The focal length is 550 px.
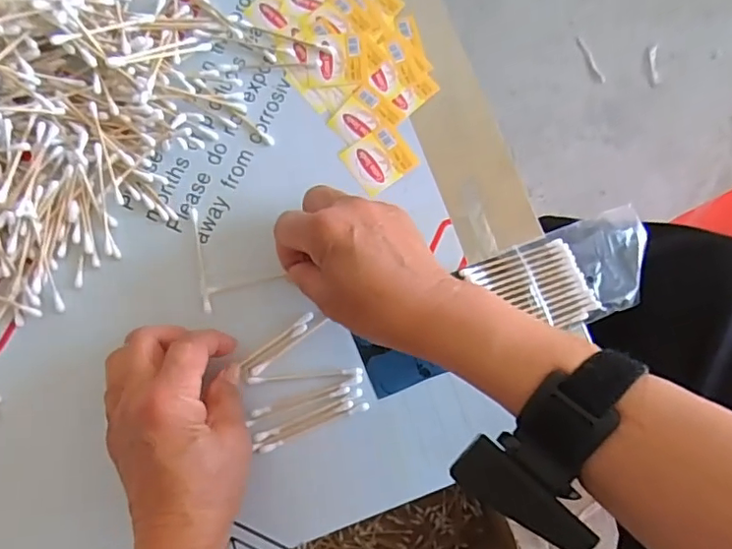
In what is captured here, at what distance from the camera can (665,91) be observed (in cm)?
90.5

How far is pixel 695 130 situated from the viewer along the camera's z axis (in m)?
0.892

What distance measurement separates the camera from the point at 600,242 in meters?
0.377

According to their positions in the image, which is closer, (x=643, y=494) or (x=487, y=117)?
(x=643, y=494)

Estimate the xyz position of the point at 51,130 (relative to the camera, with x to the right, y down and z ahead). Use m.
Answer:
(-0.204, -0.094, 0.359)

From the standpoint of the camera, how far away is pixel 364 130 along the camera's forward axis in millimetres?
388

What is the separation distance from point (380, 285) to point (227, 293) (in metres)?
0.123

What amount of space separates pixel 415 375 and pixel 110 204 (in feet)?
0.762

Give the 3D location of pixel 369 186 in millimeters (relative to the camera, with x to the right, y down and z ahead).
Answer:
(2, -61, 381)

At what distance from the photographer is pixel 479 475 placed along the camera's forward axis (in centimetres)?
27.9

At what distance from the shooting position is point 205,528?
27.3cm

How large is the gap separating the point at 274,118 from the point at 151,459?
0.773ft

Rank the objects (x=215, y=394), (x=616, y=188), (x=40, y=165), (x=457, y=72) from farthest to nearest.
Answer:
(x=616, y=188), (x=457, y=72), (x=40, y=165), (x=215, y=394)

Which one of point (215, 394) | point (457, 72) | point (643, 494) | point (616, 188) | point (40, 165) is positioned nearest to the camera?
point (643, 494)

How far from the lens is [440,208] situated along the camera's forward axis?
0.381 m

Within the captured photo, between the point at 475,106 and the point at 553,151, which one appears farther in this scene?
the point at 553,151

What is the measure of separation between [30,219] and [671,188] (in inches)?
34.84

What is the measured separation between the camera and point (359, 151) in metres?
0.386

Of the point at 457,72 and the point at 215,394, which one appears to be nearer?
the point at 215,394

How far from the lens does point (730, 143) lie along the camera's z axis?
88.6cm

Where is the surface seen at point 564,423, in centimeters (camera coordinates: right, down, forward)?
(9.0, 6.7, 25.0)

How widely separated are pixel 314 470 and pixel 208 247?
0.526 ft

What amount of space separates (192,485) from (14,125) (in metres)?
0.262
